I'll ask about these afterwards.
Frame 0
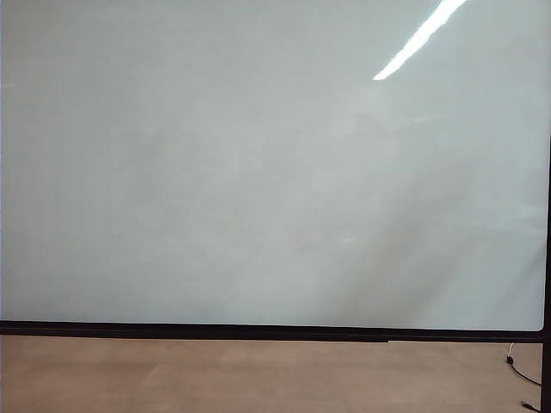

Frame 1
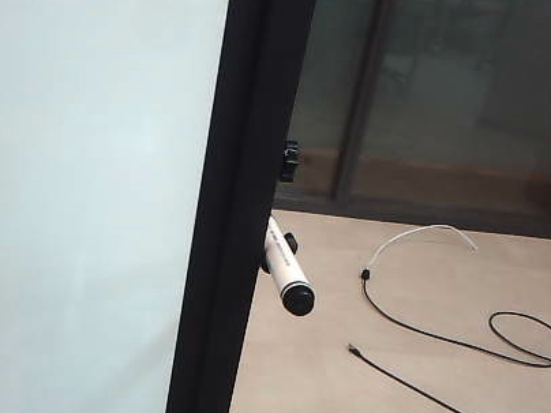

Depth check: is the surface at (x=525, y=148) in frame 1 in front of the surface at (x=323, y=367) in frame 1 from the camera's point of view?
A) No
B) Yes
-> A
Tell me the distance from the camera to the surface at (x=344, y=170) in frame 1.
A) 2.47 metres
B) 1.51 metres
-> A
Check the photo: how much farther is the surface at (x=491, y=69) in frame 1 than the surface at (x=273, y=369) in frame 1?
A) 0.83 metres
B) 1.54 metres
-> A
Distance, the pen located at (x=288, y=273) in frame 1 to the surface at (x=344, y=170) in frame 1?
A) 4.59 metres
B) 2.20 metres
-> B
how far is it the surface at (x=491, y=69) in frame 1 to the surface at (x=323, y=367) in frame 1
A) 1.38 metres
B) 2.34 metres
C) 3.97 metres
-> A
